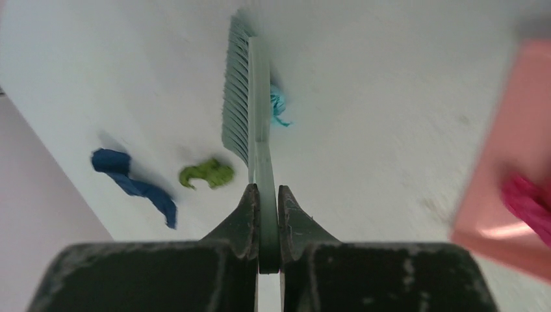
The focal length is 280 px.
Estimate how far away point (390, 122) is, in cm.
20.5
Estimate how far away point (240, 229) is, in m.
0.085
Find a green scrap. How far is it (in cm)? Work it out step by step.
Position in the image: (206, 173)
Edges: (182, 184), (231, 166)
Size in the image = sqrt((231 - 182)**2 + (184 - 166)**2) = 52 px
Physical size ~ 5.6 cm
Distance from the camera = focal length * physical size / size in the image = 280 * 5.6 / 52 = 30.2 cm
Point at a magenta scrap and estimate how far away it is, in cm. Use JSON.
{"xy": [529, 201], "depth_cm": 17.9}
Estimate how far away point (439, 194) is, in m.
0.210
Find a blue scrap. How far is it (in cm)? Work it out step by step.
Position in the image: (133, 185)
Edges: (95, 150), (176, 212)
Size in the image = sqrt((176 - 95)**2 + (212 - 150)**2) = 102 px
Physical size ~ 13.6 cm
Distance from the camera = focal length * physical size / size in the image = 280 * 13.6 / 102 = 37.3 cm
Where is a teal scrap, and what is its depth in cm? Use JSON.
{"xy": [279, 107], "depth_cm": 23.8}
